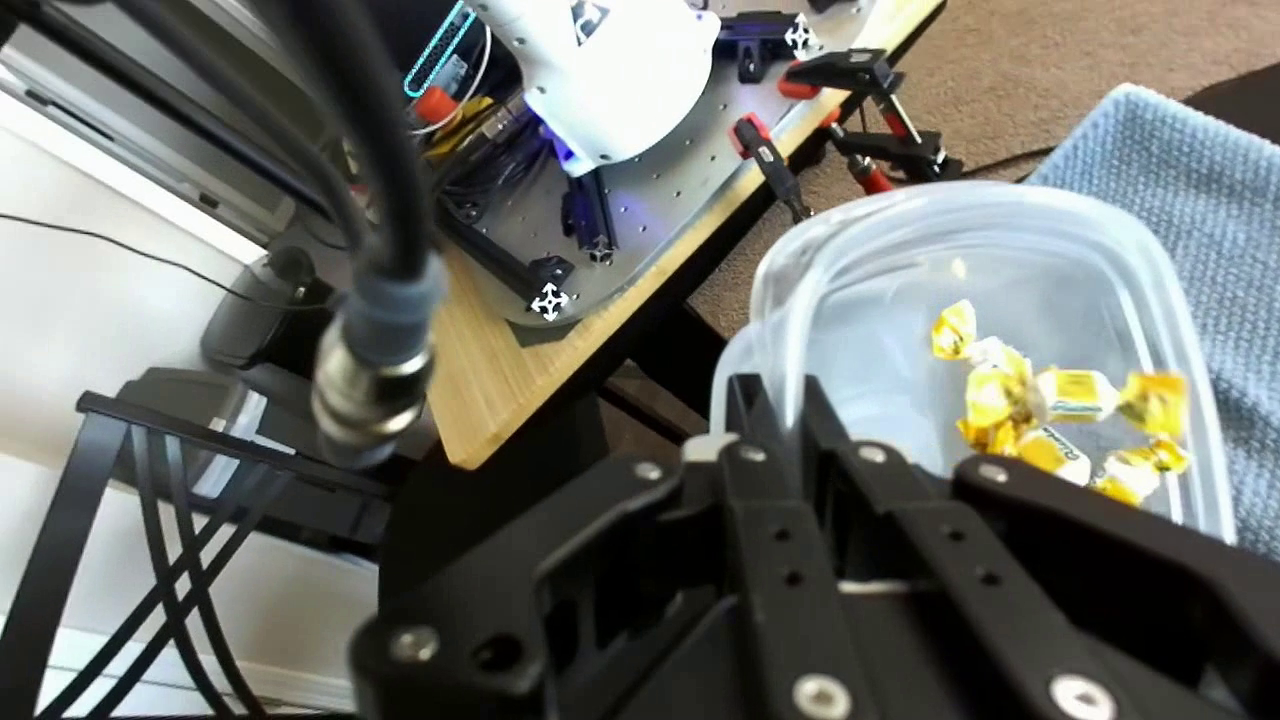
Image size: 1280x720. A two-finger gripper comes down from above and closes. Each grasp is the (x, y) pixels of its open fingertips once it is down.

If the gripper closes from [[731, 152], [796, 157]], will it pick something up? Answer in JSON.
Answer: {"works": false, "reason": "slips"}

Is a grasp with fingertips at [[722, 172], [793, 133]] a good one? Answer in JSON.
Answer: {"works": true}

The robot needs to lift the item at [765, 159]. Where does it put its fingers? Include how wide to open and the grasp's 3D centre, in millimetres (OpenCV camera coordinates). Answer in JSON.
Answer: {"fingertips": [[735, 177], [791, 138]], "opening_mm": 48, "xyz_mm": [86, -148, 534]}

